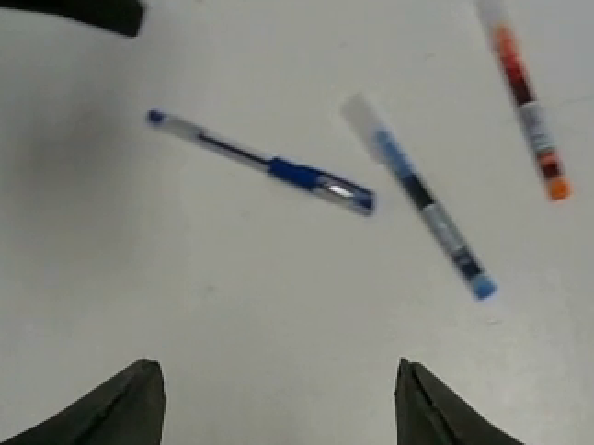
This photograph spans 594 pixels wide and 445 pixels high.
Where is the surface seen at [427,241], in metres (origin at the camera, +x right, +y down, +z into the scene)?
(0.071, 0.011, 0.393)

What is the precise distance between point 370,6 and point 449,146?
0.361 feet

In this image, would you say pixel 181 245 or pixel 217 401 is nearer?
pixel 217 401

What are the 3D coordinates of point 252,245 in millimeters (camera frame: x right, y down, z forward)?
(-25, 13, 405)

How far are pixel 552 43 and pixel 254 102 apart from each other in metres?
0.18

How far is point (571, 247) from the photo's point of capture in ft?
1.25

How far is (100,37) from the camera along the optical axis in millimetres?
479

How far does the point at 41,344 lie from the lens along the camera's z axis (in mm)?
396

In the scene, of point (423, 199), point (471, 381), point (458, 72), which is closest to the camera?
point (471, 381)

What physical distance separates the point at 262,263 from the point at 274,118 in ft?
0.30

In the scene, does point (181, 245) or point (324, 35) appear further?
point (324, 35)

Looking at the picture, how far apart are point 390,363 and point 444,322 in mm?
35

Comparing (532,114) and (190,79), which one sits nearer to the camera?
(532,114)

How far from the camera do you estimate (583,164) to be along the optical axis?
40.1cm

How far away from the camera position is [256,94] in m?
0.45

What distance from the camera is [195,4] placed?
480 mm

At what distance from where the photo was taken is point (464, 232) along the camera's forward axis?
15.46 inches

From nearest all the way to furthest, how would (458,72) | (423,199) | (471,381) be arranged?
1. (471,381)
2. (423,199)
3. (458,72)

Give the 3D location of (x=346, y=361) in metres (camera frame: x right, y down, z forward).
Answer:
(0.026, 0.072, 0.371)

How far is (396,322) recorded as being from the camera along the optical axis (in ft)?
1.24

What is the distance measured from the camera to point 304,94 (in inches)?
17.39

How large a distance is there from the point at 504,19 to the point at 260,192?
182 millimetres

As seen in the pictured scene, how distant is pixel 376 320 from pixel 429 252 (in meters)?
0.05
